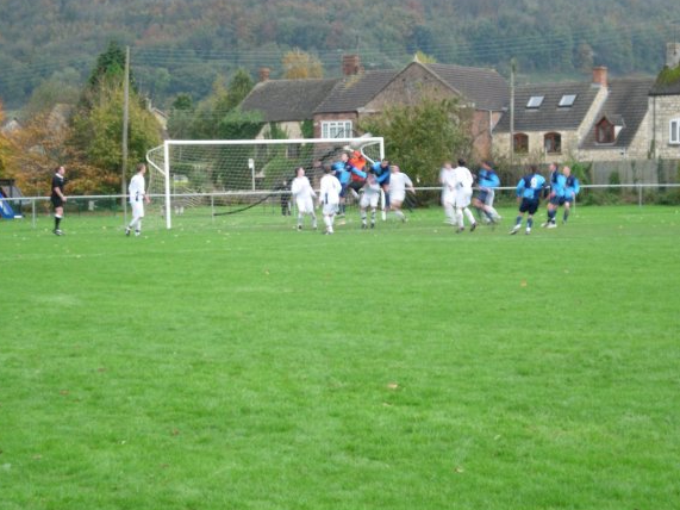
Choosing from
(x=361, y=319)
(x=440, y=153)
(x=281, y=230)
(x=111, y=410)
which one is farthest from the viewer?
(x=440, y=153)

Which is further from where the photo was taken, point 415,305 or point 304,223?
point 304,223

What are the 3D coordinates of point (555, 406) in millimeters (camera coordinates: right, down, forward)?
(1627, 1146, 8937)

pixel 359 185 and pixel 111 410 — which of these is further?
pixel 359 185

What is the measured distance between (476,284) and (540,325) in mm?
4005

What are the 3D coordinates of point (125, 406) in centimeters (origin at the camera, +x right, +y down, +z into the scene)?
(-165, 117, 913)

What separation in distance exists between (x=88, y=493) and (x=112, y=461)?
620mm

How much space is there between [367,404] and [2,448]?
2722 millimetres

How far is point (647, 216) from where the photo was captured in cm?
3621

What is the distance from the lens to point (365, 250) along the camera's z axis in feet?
75.8

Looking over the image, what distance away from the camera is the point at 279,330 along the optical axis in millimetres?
12602

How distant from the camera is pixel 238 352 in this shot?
447 inches

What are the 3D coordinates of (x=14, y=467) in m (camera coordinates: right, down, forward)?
(-2.08, 1.36, 7.56)

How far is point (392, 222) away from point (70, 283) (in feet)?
59.7

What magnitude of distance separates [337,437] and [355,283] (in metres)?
8.97

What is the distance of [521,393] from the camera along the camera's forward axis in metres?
9.37

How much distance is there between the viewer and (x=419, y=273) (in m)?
18.3

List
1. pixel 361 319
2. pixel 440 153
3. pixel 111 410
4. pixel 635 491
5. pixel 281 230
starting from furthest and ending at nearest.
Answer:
pixel 440 153 → pixel 281 230 → pixel 361 319 → pixel 111 410 → pixel 635 491

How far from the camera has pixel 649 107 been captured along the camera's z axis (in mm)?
65429

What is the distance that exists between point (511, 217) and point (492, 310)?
23618 millimetres

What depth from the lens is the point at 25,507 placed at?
6.82 meters

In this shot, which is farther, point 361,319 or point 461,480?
point 361,319

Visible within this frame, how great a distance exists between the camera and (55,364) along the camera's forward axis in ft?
35.5
